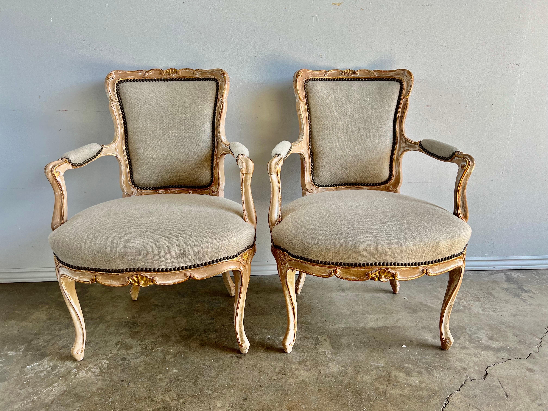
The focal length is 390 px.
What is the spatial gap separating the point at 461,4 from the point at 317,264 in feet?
4.71

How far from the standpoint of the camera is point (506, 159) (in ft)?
6.66

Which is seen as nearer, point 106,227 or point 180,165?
point 106,227

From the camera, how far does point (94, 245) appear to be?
4.06ft

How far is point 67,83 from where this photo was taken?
1853 mm

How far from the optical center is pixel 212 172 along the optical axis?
1736mm

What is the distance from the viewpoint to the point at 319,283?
2.05 meters

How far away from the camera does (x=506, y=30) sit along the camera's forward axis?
1.85 meters

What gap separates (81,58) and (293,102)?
1.02m

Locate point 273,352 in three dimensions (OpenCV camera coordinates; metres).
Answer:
(0.00, 0.56, 1.49)

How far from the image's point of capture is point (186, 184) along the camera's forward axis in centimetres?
175

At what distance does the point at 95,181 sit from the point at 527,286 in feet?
7.41

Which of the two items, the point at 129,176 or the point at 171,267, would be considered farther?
the point at 129,176

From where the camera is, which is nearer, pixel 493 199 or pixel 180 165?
pixel 180 165

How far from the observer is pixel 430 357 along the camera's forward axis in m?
1.45

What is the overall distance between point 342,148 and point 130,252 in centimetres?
99

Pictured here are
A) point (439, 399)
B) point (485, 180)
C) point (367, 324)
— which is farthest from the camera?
point (485, 180)

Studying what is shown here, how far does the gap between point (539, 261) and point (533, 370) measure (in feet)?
3.32

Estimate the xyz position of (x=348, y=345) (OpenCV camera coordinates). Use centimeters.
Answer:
(29, 55, 153)

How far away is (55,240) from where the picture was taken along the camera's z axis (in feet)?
4.26

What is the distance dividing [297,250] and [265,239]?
811 mm

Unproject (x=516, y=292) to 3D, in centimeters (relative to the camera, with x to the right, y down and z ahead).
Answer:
(120, 43, 193)

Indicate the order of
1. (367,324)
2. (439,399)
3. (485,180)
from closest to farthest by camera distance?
(439,399)
(367,324)
(485,180)
